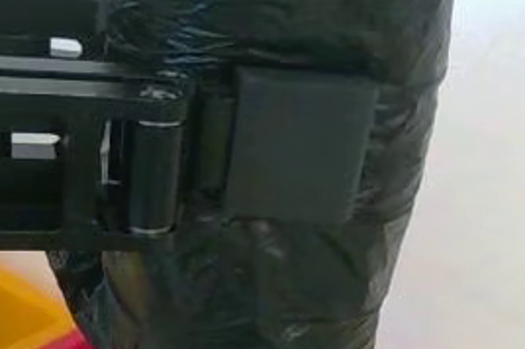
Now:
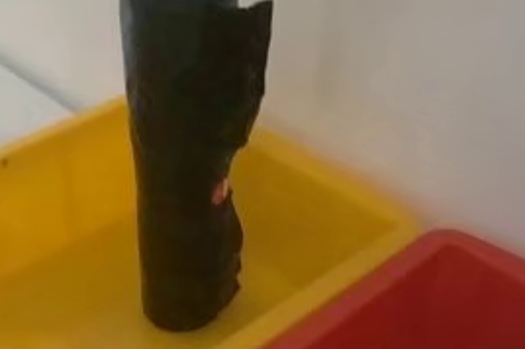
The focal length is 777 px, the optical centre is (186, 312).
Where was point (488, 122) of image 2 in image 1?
hidden
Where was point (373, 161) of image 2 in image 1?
[47, 274]
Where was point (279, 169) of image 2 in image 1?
out of view
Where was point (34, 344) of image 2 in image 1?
out of view
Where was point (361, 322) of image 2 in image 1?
out of view
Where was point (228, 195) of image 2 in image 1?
out of view
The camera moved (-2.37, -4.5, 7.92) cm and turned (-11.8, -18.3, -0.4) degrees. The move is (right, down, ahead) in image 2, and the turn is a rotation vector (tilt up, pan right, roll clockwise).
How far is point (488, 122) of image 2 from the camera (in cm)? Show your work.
Match in image 1: hidden, so can't triangulate
Depth ≈ 30.6 cm
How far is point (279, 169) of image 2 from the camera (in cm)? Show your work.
Match in image 1: out of view, so can't triangulate
Depth ≈ 36.5 cm
